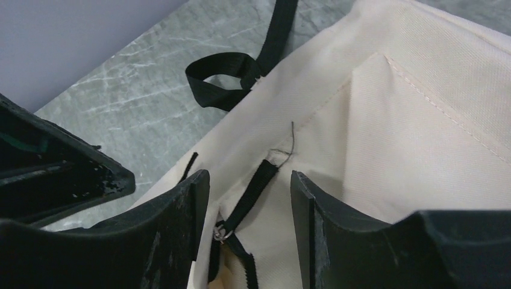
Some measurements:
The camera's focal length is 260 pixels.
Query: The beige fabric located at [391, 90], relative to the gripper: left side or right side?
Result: Going by the photo, right.
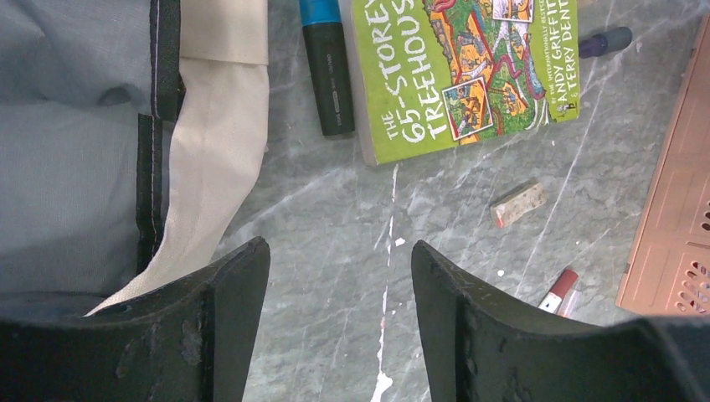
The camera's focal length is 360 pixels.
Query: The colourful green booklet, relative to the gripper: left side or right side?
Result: Going by the photo, right.
